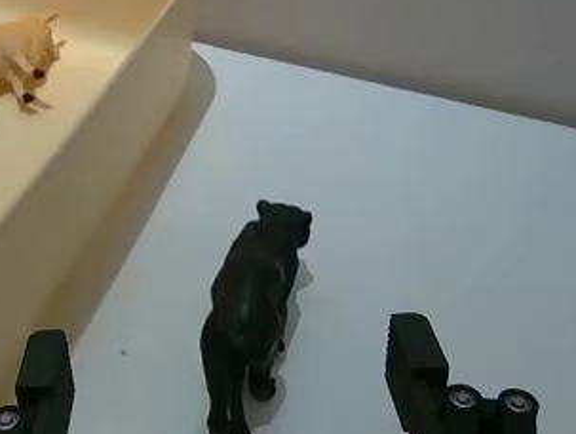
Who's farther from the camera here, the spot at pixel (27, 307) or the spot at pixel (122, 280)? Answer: The spot at pixel (122, 280)
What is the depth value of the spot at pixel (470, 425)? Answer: 0.154 m
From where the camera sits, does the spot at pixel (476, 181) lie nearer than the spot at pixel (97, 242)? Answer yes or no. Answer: No
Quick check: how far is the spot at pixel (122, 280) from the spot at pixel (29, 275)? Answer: 0.061 m
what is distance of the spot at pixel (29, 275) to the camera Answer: 0.250 m
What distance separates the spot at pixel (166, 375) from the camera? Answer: 0.278 m
